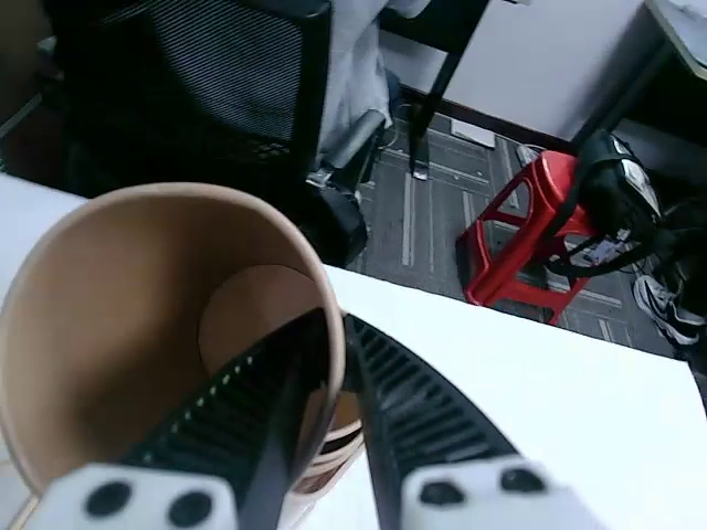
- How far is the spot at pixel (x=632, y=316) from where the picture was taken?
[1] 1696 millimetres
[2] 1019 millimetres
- 1
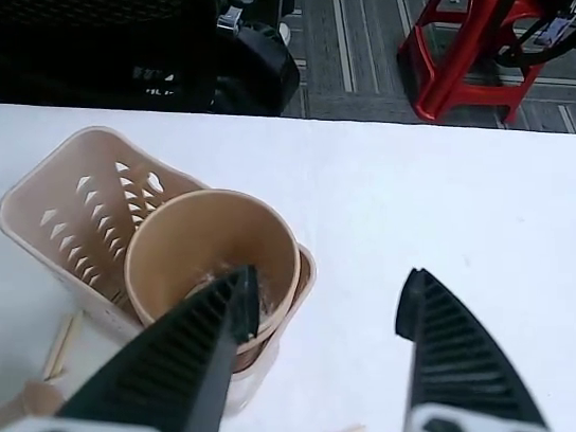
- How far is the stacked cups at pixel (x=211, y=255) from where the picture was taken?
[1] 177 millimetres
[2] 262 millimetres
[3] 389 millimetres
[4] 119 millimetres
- 2
